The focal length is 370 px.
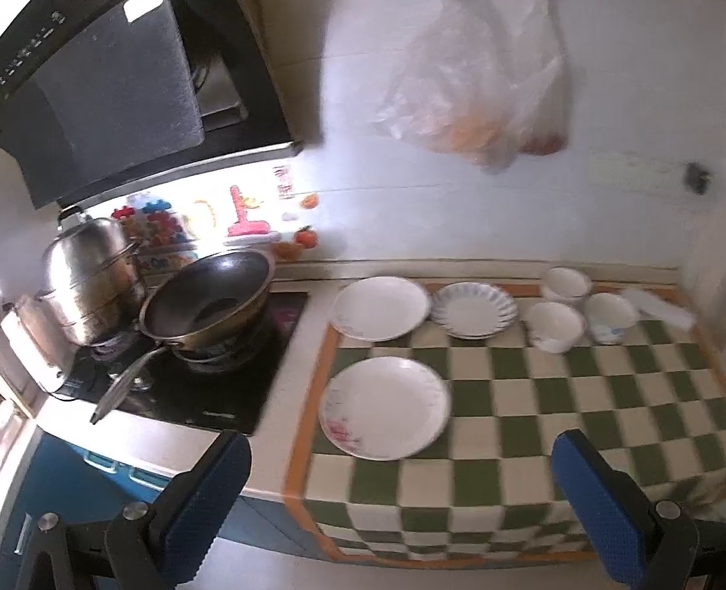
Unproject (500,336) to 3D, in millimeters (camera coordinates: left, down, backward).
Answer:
(-270, 79, -681)

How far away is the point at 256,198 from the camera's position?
818 mm

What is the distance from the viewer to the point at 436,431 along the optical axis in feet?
1.668

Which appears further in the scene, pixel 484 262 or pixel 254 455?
pixel 484 262

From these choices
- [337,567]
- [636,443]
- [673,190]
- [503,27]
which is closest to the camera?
[636,443]

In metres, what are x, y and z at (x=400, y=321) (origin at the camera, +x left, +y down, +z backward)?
(-0.078, 0.054, -0.757)

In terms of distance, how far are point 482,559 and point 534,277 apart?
659 mm

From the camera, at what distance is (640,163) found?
1.927ft

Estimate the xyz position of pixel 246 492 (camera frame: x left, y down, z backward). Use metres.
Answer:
(0.194, 0.306, -0.501)

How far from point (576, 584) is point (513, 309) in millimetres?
980

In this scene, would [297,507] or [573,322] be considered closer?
[297,507]

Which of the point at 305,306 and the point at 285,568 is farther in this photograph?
the point at 285,568

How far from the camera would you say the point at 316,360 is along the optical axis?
698 millimetres

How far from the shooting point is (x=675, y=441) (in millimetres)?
414

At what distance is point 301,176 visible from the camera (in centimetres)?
76.9

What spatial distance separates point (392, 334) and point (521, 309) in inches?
11.24

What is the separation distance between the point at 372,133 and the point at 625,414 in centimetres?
70.8

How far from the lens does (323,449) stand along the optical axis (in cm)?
54.0

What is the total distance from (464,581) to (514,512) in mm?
752

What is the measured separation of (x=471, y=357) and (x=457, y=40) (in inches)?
21.91

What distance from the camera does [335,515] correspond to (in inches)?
18.99

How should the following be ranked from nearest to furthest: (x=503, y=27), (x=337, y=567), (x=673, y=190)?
(x=503, y=27)
(x=673, y=190)
(x=337, y=567)

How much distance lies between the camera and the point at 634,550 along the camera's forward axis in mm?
47
